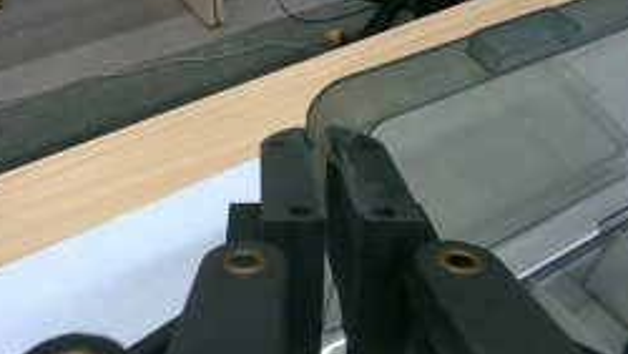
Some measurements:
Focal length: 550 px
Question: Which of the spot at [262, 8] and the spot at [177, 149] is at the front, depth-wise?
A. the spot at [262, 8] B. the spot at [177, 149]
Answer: B

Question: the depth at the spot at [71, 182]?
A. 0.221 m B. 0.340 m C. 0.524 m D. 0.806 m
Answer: B

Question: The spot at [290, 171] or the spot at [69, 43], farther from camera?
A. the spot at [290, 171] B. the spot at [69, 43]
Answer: B

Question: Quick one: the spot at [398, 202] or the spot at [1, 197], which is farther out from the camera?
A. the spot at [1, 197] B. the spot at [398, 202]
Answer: A

